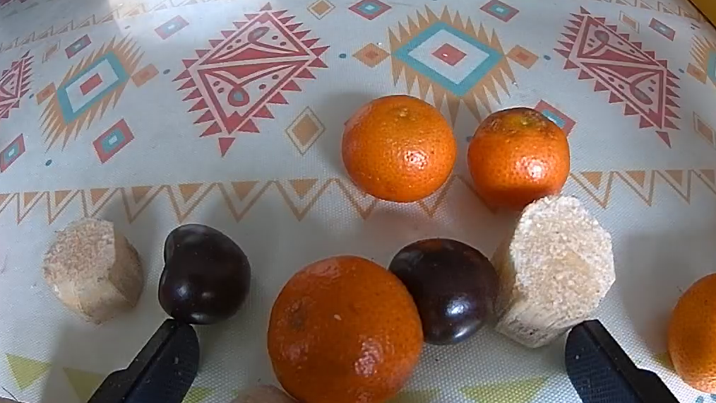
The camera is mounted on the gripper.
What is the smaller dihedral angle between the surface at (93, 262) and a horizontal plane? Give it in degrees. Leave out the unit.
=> 5
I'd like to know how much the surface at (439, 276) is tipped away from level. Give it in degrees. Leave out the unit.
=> 8
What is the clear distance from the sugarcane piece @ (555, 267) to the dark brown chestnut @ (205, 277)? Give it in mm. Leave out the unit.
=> 64
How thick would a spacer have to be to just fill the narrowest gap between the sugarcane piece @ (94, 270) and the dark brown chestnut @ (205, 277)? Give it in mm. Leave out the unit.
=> 18
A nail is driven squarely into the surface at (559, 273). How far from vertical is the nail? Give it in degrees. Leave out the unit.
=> 14
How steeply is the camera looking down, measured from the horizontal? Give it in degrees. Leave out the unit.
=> 55
